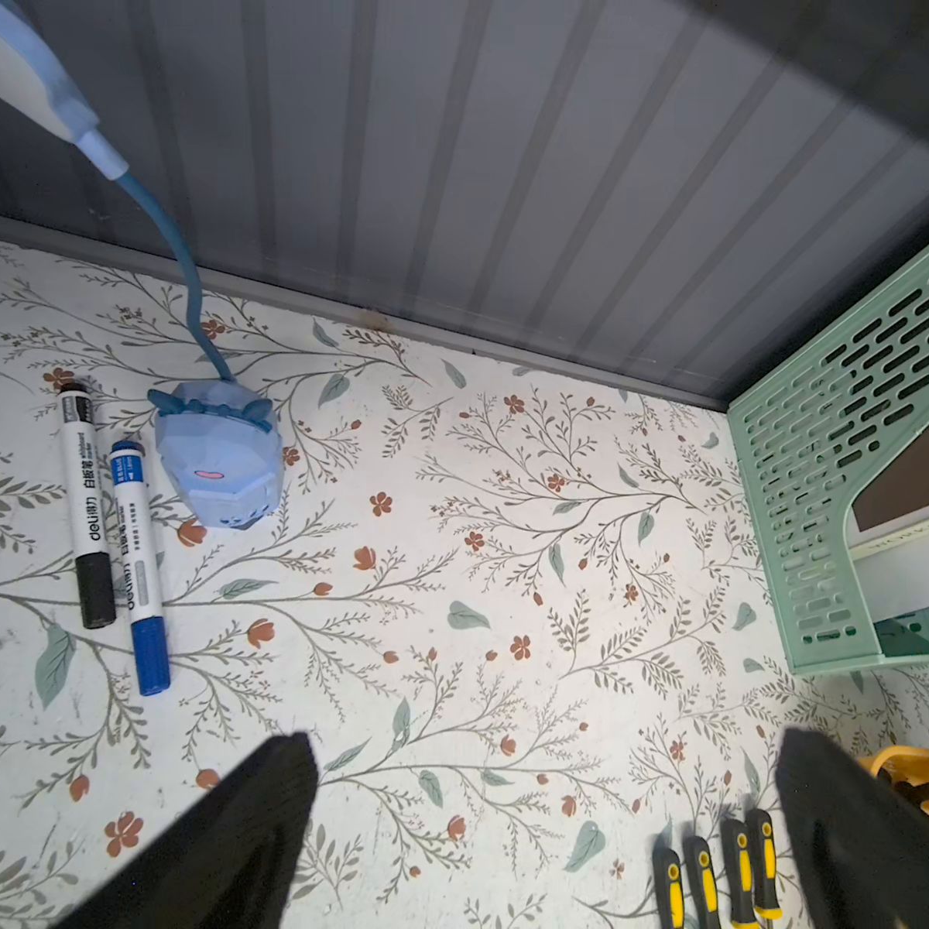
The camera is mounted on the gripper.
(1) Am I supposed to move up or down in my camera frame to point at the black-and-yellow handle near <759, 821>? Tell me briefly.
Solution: It's down.
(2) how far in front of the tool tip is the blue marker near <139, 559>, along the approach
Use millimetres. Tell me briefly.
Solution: I'd say 179 millimetres.
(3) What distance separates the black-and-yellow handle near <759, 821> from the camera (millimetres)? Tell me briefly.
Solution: About 381 millimetres from the camera.
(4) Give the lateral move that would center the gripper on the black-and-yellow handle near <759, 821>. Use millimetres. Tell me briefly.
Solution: Close to 162 millimetres right.
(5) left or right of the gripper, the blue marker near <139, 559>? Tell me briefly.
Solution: Confirmed: left.
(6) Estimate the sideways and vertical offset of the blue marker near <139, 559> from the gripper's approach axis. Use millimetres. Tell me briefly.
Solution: Shift 226 millimetres left and 91 millimetres down.
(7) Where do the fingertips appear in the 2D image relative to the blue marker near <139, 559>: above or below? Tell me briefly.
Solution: The fingertips appear below the blue marker near <139, 559> in the 2D image.
